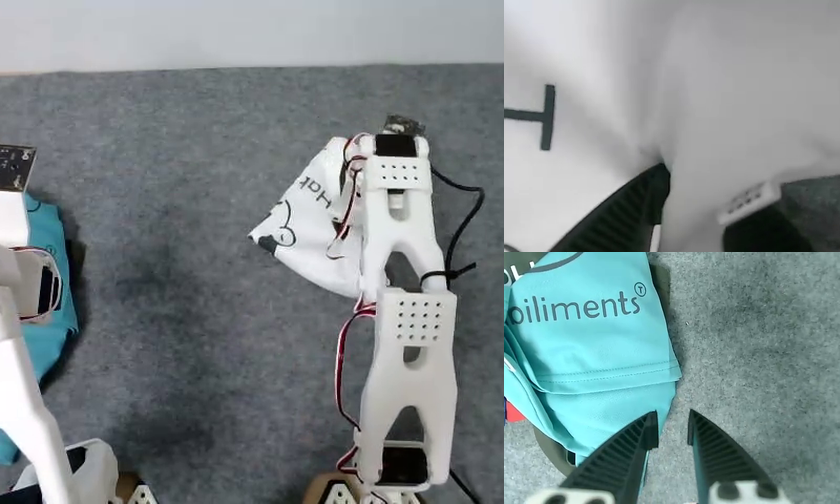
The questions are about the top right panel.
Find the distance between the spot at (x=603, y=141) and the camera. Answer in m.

0.156 m.

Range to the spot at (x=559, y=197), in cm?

16.7 cm.

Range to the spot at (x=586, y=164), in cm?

16.1 cm.

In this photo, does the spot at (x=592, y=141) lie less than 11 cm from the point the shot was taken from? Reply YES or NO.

NO.

